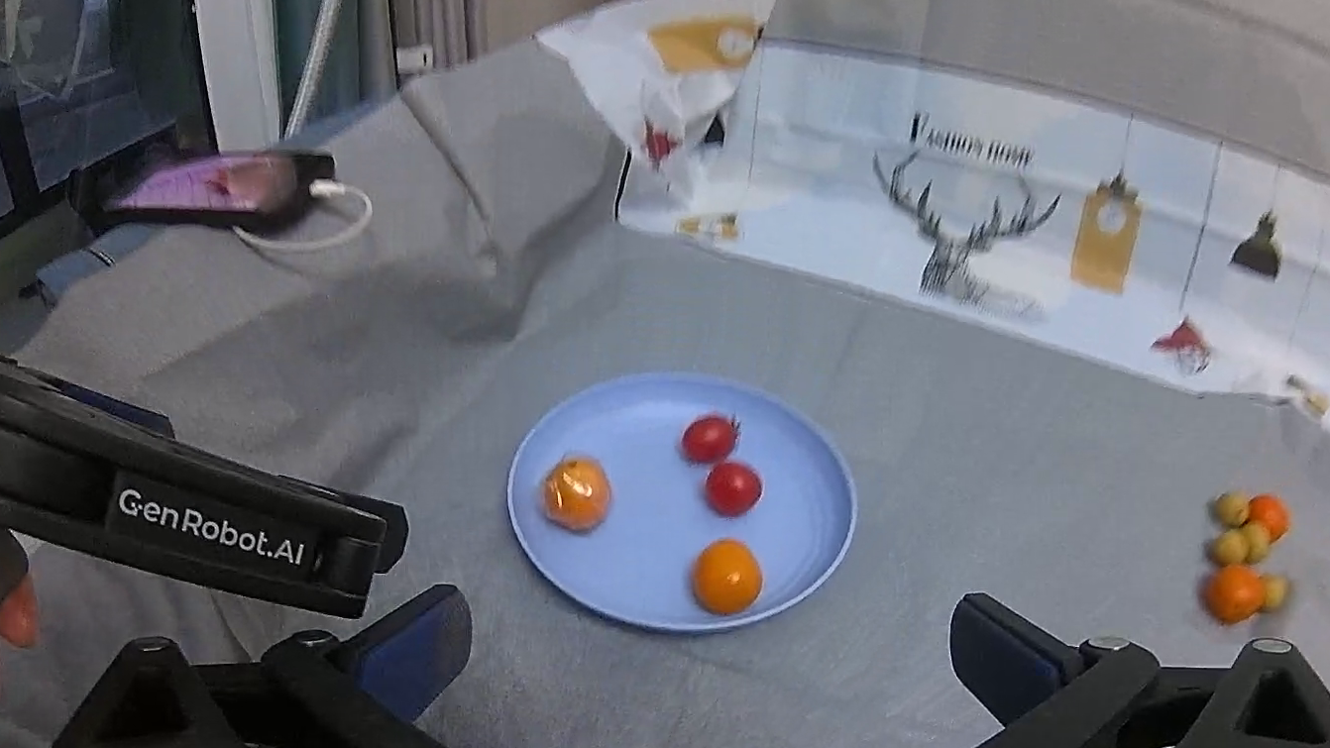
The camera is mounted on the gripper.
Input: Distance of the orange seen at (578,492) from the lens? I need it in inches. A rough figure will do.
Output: 15in.
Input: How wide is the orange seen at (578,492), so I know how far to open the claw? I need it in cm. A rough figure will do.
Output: 4cm.
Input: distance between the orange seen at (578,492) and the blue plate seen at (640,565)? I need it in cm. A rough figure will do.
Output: 5cm.
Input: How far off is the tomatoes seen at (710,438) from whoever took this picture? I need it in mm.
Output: 441mm.
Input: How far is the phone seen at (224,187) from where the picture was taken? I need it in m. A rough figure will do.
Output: 0.36m.
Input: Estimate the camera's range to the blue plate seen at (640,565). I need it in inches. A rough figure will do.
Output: 15in.
